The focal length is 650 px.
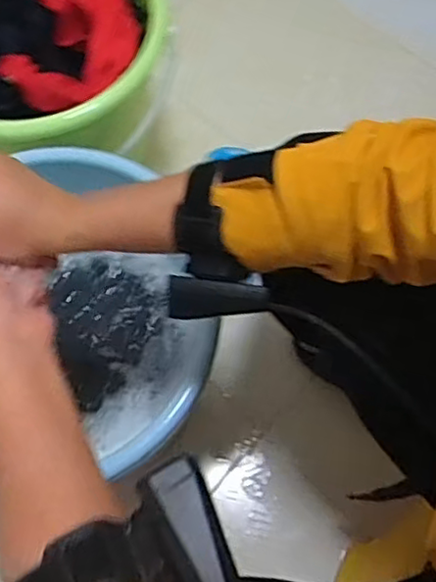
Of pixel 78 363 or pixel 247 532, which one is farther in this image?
pixel 247 532

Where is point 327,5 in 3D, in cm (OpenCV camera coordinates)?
(19.4, -50.3, 108.8)

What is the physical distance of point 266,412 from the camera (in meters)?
0.88

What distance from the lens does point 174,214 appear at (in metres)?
0.42

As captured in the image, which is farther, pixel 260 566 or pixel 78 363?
pixel 260 566

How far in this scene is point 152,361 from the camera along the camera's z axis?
71.7cm

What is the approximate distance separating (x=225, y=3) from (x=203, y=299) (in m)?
0.80

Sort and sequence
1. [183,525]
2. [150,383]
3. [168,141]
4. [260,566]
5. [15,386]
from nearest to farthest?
[183,525] → [15,386] → [150,383] → [260,566] → [168,141]

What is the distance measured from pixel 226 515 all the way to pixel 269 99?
646 millimetres

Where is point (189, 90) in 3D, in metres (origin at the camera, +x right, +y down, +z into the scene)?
(-0.048, -0.335, 1.050)

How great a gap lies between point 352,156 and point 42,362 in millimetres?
223

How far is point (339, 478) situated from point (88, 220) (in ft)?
1.83

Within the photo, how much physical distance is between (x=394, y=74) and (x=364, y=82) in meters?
0.05

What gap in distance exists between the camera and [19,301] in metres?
0.43

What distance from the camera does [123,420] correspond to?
0.69m

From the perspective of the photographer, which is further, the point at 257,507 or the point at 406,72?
the point at 406,72

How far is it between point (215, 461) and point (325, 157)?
1.795ft

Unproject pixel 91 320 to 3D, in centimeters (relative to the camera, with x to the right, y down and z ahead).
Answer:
(-13.9, 3.1, 72.8)

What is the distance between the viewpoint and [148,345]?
72.4 centimetres

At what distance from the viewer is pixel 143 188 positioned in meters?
0.44

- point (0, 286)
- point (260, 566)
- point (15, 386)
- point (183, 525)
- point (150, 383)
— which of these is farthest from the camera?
point (260, 566)

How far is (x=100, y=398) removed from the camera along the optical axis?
2.286 ft

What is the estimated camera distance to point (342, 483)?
853 millimetres
